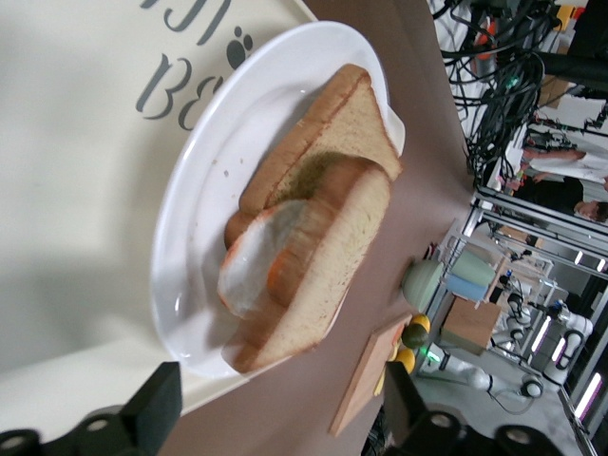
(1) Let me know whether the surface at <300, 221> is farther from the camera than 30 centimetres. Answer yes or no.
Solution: No.
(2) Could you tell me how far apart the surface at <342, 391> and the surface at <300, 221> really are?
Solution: 64.0 centimetres.
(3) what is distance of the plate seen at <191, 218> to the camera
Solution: 17.5 centimetres.
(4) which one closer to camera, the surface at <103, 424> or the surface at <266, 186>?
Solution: The surface at <103, 424>.
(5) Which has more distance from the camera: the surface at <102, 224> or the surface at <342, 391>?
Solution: The surface at <342, 391>.
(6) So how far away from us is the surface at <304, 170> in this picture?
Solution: 21.5 centimetres.
